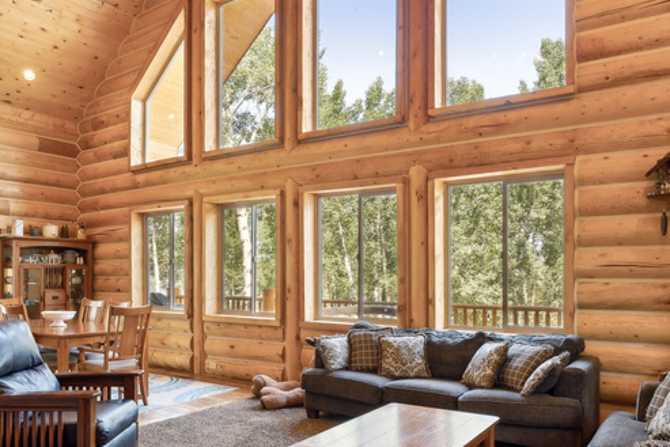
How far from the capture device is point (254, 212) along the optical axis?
24.8ft

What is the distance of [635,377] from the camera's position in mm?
4683

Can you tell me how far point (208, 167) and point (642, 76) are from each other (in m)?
4.88

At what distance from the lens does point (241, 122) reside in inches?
383

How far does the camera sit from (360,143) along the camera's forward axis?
6.23 meters

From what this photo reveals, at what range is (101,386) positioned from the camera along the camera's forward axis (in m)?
3.81

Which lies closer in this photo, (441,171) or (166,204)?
(441,171)

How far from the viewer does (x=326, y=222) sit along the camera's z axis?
9034 millimetres

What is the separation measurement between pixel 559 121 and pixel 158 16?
5813 millimetres

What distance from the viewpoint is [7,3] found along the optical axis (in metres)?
7.38

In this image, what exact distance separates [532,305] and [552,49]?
3186mm

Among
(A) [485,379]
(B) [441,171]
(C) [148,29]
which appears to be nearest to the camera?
(A) [485,379]

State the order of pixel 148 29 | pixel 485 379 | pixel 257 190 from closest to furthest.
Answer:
pixel 485 379 < pixel 257 190 < pixel 148 29

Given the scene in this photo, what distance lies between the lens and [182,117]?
877 centimetres

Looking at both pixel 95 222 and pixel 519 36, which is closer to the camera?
pixel 519 36

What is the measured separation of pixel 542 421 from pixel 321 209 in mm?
3604

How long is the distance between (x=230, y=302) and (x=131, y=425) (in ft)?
14.9

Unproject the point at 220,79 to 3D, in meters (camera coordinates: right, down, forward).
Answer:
(-1.56, -1.89, 7.87)

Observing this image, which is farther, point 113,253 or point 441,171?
point 113,253

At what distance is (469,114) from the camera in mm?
5656

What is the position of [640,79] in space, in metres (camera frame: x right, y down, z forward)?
(2.48, -1.14, 4.89)

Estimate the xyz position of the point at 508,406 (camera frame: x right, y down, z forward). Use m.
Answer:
(1.27, 1.37, 4.13)

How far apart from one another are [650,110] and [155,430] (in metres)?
4.83
